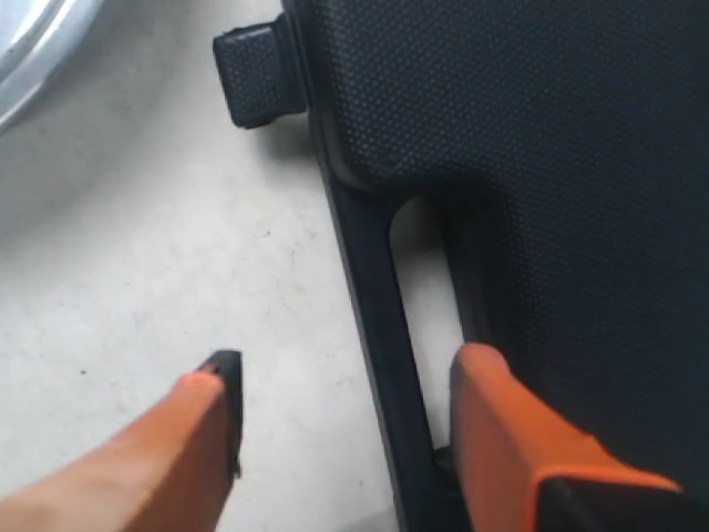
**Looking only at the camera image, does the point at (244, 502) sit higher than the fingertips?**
no

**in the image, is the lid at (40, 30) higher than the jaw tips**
yes

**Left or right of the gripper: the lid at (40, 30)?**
left

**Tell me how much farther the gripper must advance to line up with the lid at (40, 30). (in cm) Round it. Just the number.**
5

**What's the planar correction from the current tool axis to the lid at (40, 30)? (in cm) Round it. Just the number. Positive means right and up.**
(-8, 7)

